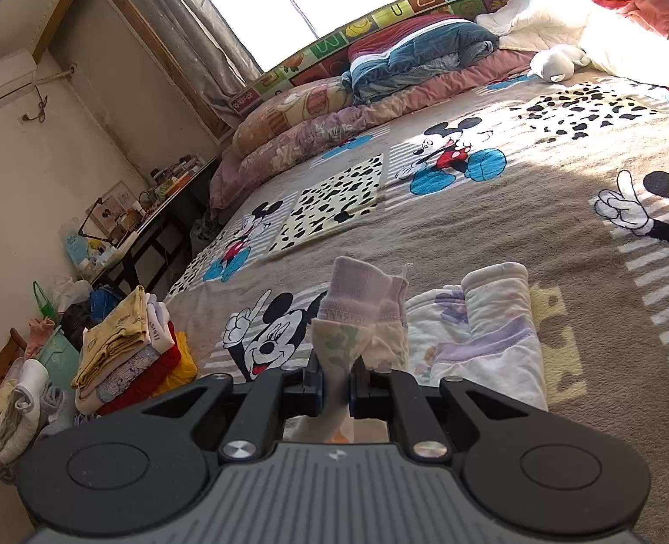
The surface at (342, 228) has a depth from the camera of 576 mm.
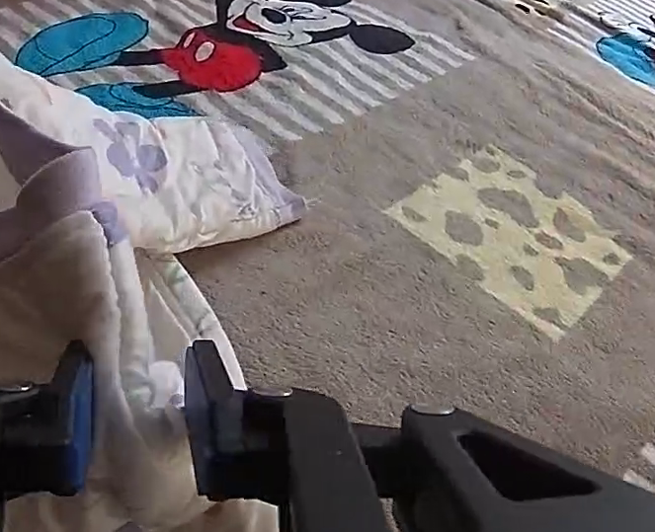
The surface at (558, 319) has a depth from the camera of 437 mm.
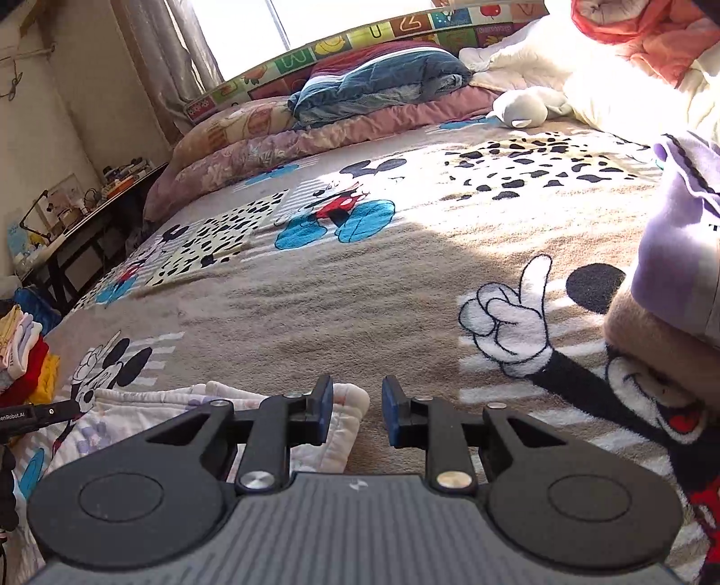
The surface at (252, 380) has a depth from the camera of 266 mm.
